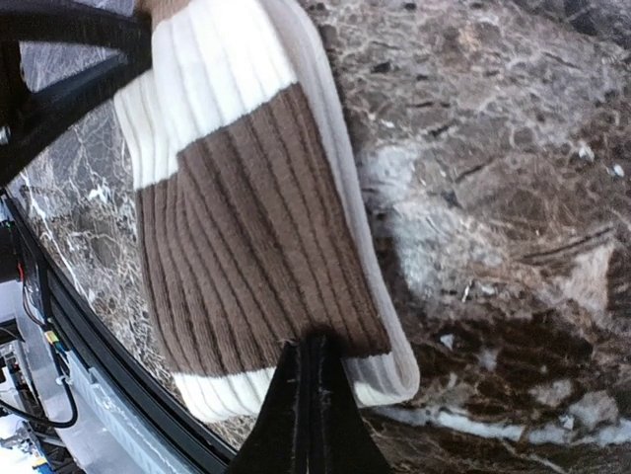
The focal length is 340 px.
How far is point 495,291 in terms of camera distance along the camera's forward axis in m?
0.07

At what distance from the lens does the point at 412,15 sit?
64 mm

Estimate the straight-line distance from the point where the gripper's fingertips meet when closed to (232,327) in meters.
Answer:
0.03

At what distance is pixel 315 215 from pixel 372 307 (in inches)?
0.97

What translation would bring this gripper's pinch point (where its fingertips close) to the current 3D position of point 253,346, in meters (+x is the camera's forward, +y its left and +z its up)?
(0.012, 0.016, -0.001)

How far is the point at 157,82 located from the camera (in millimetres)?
88

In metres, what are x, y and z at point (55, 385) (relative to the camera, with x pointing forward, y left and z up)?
(0.349, 0.347, -0.204)

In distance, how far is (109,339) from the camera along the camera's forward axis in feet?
0.59

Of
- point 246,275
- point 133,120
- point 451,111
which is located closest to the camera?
point 451,111

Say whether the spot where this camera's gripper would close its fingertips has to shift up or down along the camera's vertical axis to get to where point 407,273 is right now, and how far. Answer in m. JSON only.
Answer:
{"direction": "up", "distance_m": 0.022}

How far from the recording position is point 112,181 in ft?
0.47

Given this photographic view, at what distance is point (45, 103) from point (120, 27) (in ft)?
0.12

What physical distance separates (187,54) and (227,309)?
2.90 inches

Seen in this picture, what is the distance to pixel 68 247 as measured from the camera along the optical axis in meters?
0.20

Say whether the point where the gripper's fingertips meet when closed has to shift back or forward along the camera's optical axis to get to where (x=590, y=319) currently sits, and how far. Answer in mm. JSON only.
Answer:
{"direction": "back", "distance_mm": 26}

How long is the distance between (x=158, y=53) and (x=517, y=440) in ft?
0.49

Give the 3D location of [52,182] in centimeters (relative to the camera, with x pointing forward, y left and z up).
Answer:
(20.1, 18.9, 4.1)

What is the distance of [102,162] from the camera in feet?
0.49

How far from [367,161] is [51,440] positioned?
3750 millimetres

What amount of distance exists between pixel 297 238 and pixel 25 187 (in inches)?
13.51

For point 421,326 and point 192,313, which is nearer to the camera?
point 421,326

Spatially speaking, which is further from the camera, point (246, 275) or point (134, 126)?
point (134, 126)

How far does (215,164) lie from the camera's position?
0.09m

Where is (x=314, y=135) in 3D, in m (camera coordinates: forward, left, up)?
(0.074, -0.002, 0.023)

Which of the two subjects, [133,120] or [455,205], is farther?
[133,120]

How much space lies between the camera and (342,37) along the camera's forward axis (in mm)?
75

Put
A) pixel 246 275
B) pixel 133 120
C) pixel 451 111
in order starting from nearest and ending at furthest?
pixel 451 111 < pixel 246 275 < pixel 133 120
